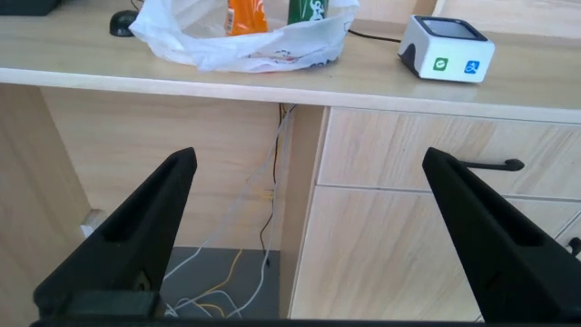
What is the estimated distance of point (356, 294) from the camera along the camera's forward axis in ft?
2.11

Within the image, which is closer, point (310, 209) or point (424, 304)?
point (310, 209)

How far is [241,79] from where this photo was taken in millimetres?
387

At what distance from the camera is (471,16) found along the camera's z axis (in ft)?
2.25

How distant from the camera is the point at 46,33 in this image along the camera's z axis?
0.47 metres

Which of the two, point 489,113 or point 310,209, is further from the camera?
point 310,209

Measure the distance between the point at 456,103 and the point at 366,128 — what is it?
11.8cm

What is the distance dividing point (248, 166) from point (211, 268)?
0.48 m

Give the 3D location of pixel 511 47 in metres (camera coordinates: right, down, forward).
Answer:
(0.407, -0.222, 0.533)

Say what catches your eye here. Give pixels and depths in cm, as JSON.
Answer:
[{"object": "cupboard fronts", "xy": [409, 226], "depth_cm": 53.3}]

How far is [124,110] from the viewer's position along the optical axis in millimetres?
883

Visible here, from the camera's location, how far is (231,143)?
3.114 feet

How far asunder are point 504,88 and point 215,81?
15.85 inches

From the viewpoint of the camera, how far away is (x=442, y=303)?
0.67m

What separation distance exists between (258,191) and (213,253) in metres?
0.38

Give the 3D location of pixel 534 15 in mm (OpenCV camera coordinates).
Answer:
(571, -356, 679)

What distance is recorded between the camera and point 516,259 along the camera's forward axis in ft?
0.25

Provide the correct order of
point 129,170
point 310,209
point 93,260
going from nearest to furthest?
1. point 93,260
2. point 310,209
3. point 129,170
